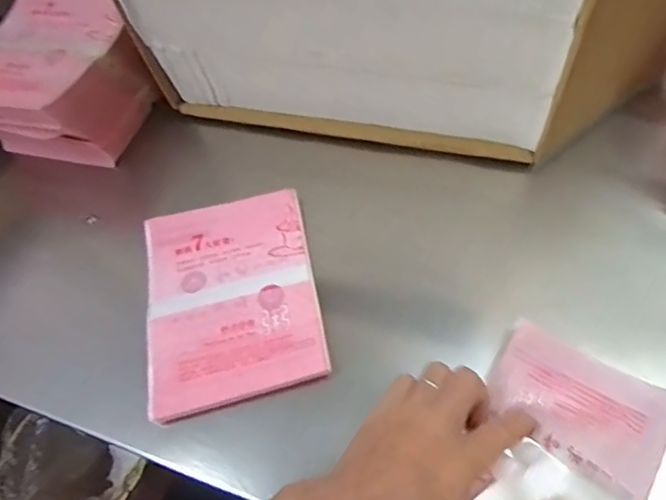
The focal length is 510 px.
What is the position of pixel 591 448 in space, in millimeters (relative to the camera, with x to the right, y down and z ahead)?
(170, 130, 322)

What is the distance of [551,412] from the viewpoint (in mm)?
337

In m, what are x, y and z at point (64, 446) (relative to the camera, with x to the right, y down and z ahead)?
(-0.416, 0.307, 0.880)

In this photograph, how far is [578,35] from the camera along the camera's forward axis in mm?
324

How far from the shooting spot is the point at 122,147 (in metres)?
0.501

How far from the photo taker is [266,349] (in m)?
0.378

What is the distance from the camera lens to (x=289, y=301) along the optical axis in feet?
1.282

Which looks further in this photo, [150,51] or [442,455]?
[150,51]

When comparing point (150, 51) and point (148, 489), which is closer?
point (150, 51)

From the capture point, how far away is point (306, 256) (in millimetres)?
411

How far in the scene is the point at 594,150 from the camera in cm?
44.7

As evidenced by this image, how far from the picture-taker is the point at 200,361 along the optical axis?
382mm

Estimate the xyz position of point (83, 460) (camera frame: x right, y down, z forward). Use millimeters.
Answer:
(-406, 345, 922)

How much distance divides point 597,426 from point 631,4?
292mm

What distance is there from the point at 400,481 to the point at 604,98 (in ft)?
1.166

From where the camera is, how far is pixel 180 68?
1.573 ft

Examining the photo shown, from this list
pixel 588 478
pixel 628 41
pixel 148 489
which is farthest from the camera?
pixel 148 489

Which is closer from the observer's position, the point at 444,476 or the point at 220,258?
the point at 444,476

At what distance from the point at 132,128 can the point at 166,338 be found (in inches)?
9.13

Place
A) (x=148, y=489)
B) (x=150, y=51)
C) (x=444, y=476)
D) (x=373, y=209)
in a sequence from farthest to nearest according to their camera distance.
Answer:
(x=148, y=489)
(x=373, y=209)
(x=150, y=51)
(x=444, y=476)

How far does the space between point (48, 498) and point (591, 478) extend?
2.554 feet

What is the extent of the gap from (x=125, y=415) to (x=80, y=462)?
22.3 cm

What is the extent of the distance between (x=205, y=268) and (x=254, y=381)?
105mm
